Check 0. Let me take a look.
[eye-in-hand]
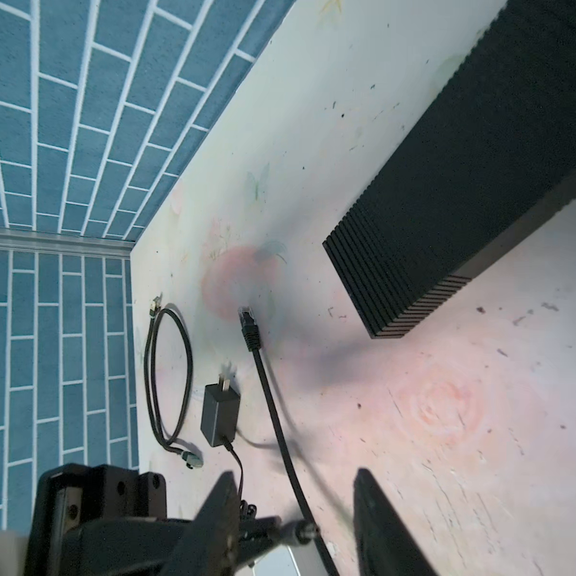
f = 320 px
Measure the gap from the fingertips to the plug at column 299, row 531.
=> 48 millimetres
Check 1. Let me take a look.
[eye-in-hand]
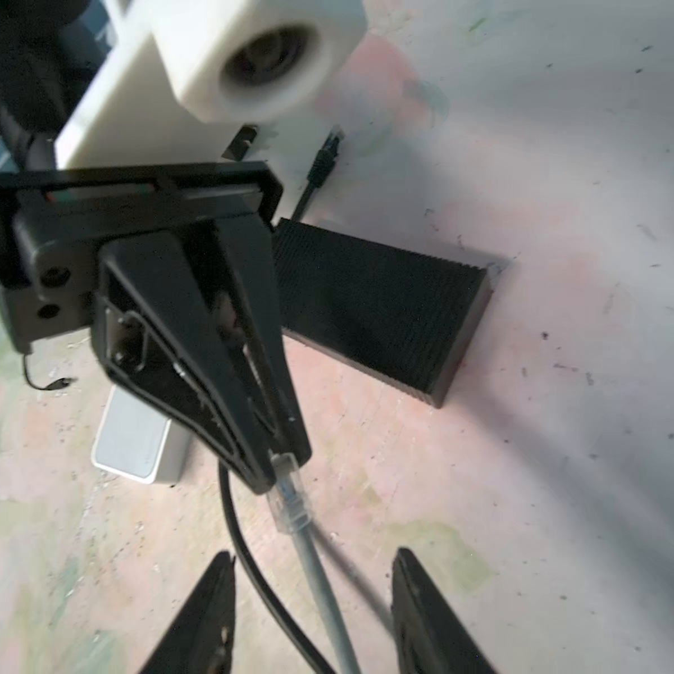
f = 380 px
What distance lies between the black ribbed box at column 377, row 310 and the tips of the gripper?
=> 139 millimetres
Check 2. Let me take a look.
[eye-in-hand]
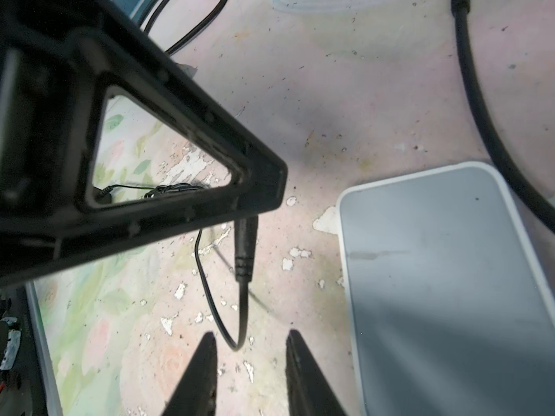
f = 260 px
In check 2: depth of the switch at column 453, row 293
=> 105 millimetres
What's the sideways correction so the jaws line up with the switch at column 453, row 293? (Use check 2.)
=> Right by 83 millimetres
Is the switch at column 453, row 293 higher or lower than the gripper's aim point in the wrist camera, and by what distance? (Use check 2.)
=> Up by 7 millimetres
